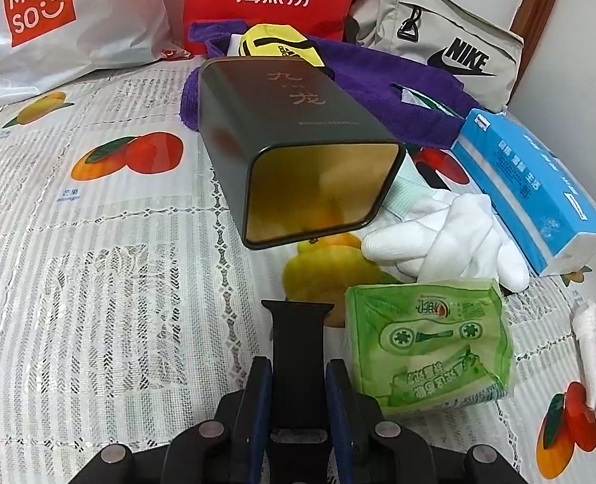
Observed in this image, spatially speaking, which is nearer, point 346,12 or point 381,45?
point 346,12

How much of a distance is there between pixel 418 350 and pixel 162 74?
0.37m

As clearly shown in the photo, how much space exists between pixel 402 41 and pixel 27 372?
54.6cm

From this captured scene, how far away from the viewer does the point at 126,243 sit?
5.99 inches

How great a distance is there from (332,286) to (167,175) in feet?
0.41

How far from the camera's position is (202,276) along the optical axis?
14.8cm

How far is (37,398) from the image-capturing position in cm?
9.0

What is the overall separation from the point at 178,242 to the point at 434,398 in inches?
5.47

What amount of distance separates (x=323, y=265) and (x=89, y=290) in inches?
4.68

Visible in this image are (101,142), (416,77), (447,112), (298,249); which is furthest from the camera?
(416,77)

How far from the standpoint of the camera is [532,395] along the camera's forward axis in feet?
0.43

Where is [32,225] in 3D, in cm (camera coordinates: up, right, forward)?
(1.7, -16.2, 14.8)

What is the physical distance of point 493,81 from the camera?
44.1cm

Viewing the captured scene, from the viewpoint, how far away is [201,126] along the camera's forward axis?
211 mm

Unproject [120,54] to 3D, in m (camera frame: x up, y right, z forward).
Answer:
(0.226, -0.201, 0.284)

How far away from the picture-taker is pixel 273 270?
0.16m

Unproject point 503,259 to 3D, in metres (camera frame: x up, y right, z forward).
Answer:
(-0.006, 0.123, 0.164)

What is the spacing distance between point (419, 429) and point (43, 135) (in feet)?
1.14

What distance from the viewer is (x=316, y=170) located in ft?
0.46

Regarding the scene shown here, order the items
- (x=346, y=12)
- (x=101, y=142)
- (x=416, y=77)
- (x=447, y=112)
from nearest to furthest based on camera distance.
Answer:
(x=101, y=142) → (x=447, y=112) → (x=346, y=12) → (x=416, y=77)

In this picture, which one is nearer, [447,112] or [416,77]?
[447,112]

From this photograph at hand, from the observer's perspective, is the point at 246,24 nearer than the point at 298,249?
No

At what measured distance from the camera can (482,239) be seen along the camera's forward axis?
0.15 meters
